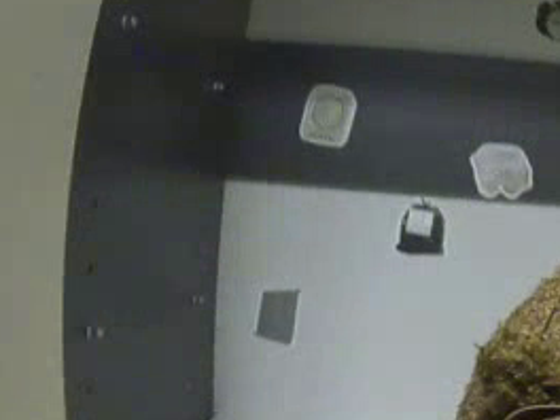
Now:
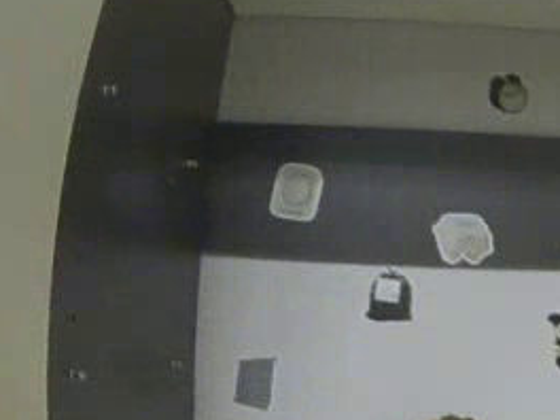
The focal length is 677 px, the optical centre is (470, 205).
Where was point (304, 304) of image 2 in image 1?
[332, 234]
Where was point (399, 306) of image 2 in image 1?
[431, 239]
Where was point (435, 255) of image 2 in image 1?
[472, 187]
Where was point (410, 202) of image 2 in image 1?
[448, 131]
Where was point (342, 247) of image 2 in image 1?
[374, 175]
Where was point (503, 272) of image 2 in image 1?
[540, 208]
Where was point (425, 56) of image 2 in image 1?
out of view
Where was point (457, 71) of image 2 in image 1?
out of view
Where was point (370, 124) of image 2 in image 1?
[409, 49]
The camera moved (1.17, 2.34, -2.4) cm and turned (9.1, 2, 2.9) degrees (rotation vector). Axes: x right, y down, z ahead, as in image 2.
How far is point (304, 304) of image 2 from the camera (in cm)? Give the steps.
Same point in image 1: (332, 234)
Lens distortion: too large to triangulate
Depth ≈ 50.2 cm
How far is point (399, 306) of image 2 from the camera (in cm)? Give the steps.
Same point in image 1: (431, 239)
Lens distortion: too large to triangulate
Depth ≈ 50.7 cm
